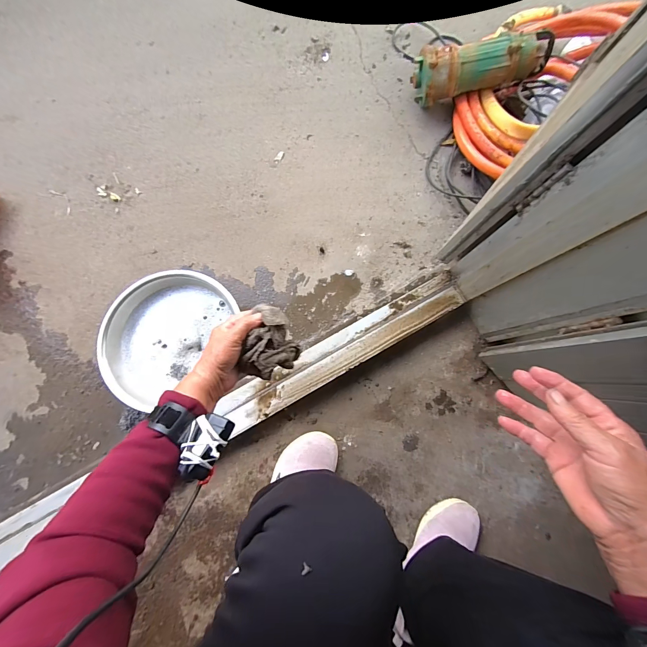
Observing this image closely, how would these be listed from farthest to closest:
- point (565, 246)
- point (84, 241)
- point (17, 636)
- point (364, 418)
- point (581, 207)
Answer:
1. point (84, 241)
2. point (364, 418)
3. point (565, 246)
4. point (581, 207)
5. point (17, 636)

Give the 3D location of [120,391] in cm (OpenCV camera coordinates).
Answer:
(-42.2, 14.1, 65.4)

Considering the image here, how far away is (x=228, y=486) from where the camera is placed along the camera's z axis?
62.6cm

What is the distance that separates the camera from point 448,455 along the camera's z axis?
2.125 feet

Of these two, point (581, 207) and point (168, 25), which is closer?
point (581, 207)

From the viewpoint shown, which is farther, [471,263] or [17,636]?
[471,263]

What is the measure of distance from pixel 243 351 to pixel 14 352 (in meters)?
0.715

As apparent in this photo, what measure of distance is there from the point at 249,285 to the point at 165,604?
0.669 metres

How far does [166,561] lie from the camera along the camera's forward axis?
23.74 inches

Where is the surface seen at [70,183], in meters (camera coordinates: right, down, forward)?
(-0.693, -0.384, 0.861)

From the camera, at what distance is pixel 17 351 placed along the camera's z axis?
2.497ft

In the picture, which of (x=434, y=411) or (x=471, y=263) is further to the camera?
(x=434, y=411)

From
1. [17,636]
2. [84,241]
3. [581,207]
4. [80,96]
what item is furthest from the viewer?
[80,96]

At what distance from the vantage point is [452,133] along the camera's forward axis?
924mm

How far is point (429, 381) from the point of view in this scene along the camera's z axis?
2.205 ft

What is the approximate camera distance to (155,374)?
2.279 ft

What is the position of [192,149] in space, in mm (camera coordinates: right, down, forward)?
(-372, -495, 893)

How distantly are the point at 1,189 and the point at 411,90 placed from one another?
1192 mm

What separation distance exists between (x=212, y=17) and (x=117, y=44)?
12.22 inches

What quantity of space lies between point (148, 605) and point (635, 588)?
0.748 meters

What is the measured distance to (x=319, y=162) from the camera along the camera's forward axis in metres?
0.889

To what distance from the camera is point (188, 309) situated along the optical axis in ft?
2.411

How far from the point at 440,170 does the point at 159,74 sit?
89.1cm
